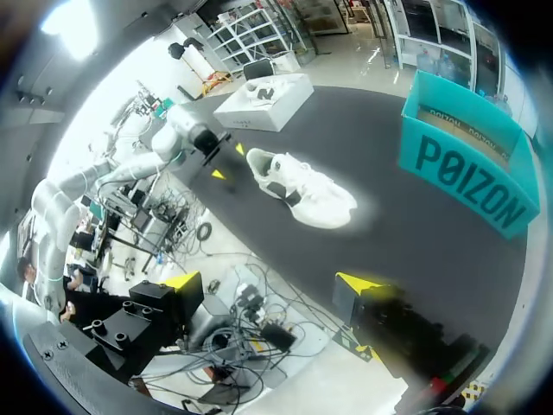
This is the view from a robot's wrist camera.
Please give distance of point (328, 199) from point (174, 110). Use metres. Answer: 0.630
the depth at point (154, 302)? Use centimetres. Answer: 6.6
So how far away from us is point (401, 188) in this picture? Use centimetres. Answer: 34.1
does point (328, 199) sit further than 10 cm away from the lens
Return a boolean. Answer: true
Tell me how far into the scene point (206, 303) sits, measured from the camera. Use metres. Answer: 0.989
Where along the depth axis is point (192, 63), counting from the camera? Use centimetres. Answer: 331.1
